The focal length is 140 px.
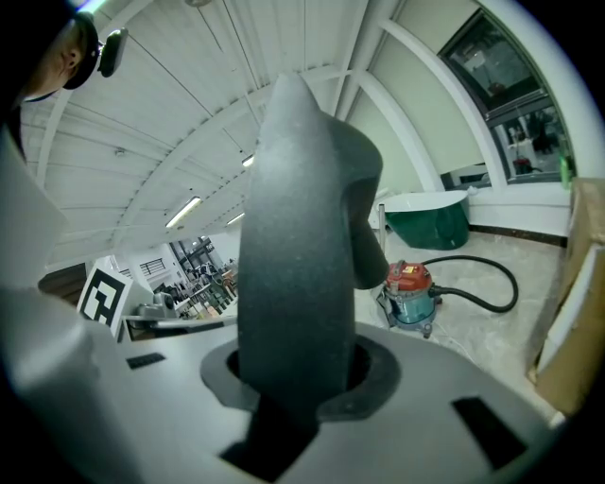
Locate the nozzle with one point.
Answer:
(293,236)

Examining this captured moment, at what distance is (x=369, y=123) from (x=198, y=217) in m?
5.130

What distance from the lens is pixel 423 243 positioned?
4.592ft

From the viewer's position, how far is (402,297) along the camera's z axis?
69.2cm

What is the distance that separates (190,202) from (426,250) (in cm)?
412.4

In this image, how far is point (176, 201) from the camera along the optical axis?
2561 millimetres

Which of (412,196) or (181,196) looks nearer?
(412,196)

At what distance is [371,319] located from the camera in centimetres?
103.5

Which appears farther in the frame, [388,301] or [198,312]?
[198,312]

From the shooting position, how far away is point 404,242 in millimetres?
1876

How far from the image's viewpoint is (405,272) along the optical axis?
735 millimetres

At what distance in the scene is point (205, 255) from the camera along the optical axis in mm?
6652

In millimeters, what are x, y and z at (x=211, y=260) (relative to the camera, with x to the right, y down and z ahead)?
(-4769, 937, 6626)

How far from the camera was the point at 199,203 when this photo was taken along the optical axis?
3331mm

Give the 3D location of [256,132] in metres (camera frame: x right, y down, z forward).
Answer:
(-0.858, -2.028, 2.181)

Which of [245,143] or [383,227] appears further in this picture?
[245,143]

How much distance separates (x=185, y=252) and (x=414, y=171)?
982.3 centimetres

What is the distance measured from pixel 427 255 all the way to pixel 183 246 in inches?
384.52
